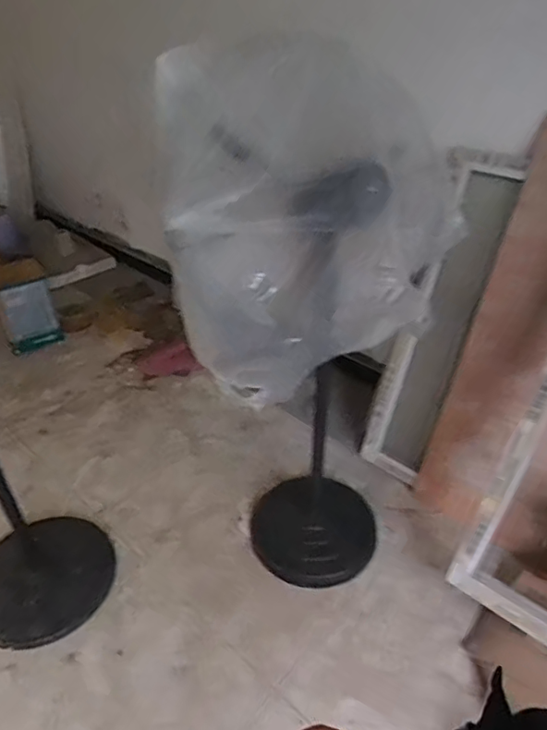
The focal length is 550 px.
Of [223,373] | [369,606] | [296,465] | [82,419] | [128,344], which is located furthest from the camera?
[128,344]

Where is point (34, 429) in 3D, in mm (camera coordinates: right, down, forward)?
(-866, 233, 1987)

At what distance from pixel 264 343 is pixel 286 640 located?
30.34 inches

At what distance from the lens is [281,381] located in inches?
48.97

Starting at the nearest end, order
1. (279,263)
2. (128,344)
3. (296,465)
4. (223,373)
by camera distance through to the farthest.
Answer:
(279,263) → (223,373) → (296,465) → (128,344)

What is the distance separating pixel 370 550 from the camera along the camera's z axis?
5.183 feet

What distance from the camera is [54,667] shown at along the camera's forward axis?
1.32m

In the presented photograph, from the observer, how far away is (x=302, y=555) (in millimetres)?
1553

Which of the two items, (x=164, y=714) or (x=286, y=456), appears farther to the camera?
(x=286, y=456)

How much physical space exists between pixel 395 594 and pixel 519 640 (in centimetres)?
31.4

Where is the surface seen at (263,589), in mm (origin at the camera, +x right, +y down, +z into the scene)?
(-26, 603, 1474)

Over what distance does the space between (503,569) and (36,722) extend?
47.35 inches

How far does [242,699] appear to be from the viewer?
1272mm

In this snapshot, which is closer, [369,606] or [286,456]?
[369,606]

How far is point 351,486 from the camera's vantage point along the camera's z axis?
68.28 inches

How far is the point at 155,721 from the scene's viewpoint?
4.075ft

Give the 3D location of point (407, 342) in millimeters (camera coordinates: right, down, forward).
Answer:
(396, -67, 1616)

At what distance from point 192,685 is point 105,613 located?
302 mm

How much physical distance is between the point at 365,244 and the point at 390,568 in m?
0.93

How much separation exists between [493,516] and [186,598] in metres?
0.82

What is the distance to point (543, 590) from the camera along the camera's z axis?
4.540 feet

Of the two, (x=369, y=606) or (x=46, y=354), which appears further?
(x=46, y=354)

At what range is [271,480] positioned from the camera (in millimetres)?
1773
